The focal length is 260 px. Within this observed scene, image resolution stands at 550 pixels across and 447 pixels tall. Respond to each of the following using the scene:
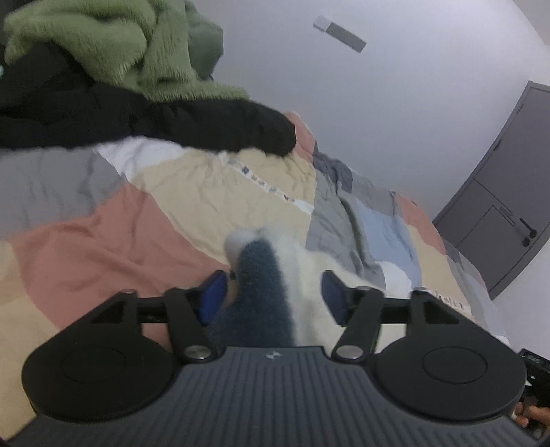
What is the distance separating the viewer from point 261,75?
1492mm

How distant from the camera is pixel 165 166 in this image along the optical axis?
1.048 ft

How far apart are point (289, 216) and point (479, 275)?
0.860m

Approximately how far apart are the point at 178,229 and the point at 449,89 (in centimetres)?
189.9

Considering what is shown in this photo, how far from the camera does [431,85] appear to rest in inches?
52.15

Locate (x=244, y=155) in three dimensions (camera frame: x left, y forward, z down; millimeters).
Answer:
(53, 466, -112)

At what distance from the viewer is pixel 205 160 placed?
1.290 feet

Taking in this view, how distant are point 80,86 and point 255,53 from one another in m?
1.455

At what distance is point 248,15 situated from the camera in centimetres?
128.3

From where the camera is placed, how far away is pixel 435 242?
656 mm

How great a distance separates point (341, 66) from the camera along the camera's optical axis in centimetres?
139.3

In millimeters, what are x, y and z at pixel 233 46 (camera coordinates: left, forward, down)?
(261, 1406, -1113)

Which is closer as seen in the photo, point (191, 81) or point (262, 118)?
point (191, 81)

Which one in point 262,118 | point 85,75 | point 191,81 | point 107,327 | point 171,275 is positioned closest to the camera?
point 107,327

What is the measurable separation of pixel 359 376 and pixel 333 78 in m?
1.704

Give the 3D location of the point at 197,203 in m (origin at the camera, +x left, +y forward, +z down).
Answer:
(0.093, 0.303, -0.015)

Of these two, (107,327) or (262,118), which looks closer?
(107,327)

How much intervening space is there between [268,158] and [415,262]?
393 millimetres

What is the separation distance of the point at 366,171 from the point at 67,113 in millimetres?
1760

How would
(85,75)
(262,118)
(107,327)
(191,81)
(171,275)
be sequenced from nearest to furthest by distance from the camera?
(107,327)
(171,275)
(85,75)
(191,81)
(262,118)

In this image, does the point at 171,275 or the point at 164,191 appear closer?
the point at 171,275

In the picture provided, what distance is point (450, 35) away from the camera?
109.8 centimetres

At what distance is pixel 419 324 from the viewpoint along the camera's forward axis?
67 mm
